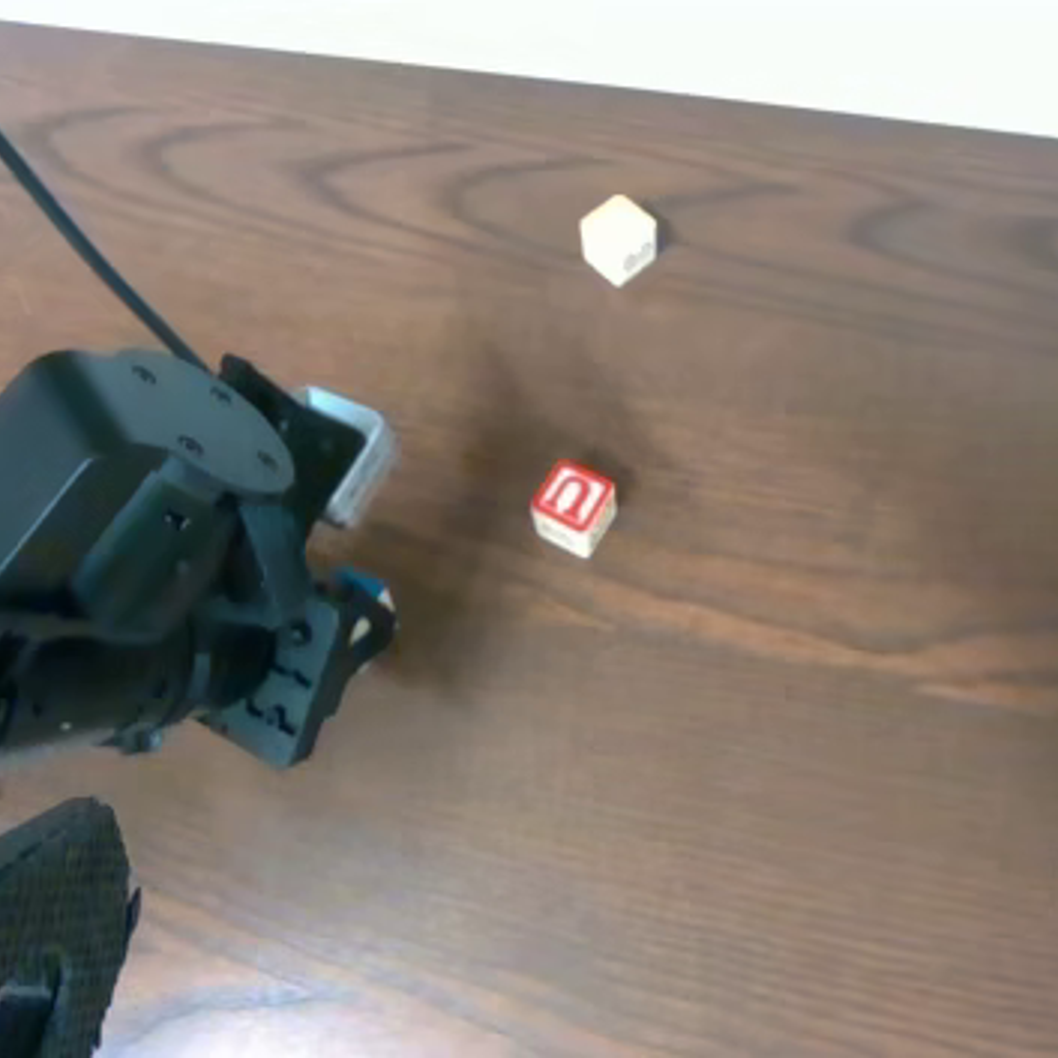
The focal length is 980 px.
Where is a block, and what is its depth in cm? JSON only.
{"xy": [576, 502], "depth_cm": 45.7}
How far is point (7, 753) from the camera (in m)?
0.253
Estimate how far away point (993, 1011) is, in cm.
38.4
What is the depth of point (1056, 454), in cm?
48.6
